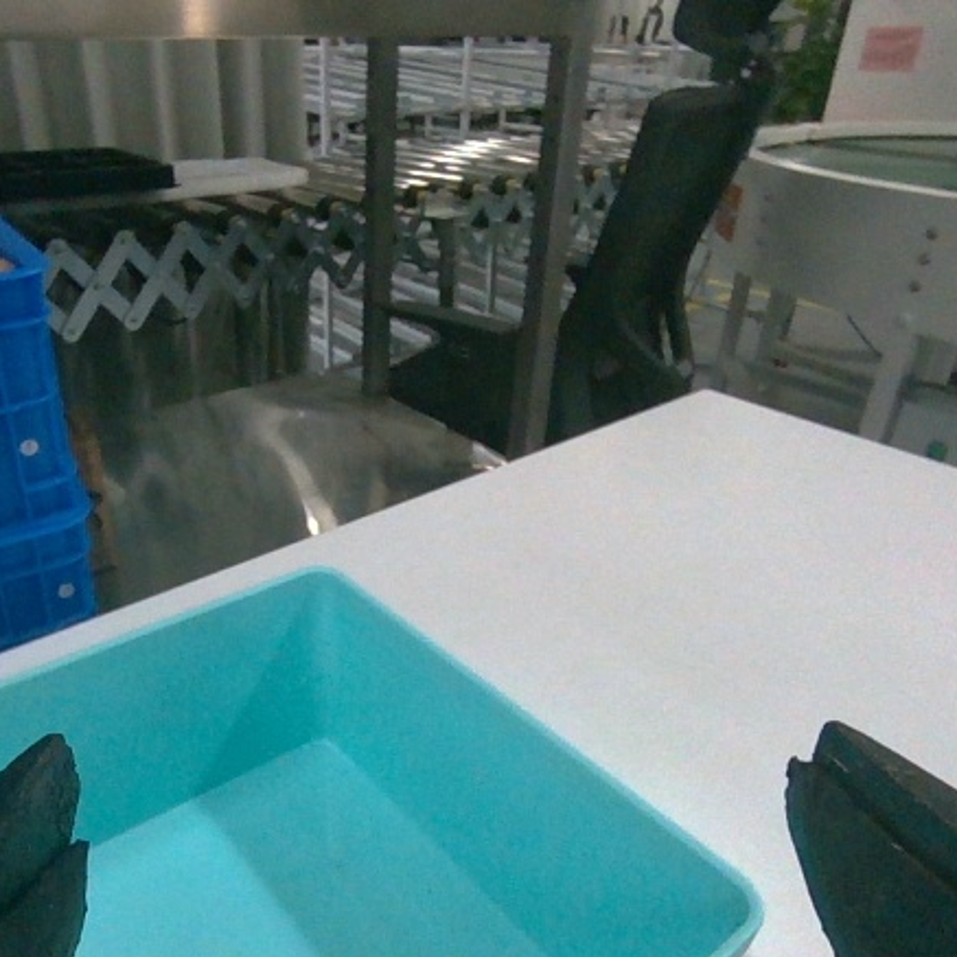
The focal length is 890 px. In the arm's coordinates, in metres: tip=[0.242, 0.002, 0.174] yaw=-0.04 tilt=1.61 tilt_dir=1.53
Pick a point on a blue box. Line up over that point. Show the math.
Blue box: at (371, 879)
Where the gripper would land: below the image
Gap right in the image ~ -0.008 m
Gap up in the image ~ 0.192 m
Image right, in the arm's axes = (cos(yaw), sin(yaw)) = (cos(-0.04), sin(-0.04)) = (0.999, -0.040)
Image up, in the arm's axes = (-sin(yaw), cos(yaw)) = (0.040, 0.999)
Move = gap right * image right + gap up * image up = -0.008 * (0.999, -0.040) + 0.192 * (0.040, 0.999) = (0.000, 0.192) m
New position = tip + move = (0.242, 0.002) + (0.000, 0.192) = (0.242, 0.194) m
Length of the move = sqrt(0.000**2 + 0.192**2) = 0.192 m
Already lined up (within 0.02 m)? 0.192 >= 0.02, so no
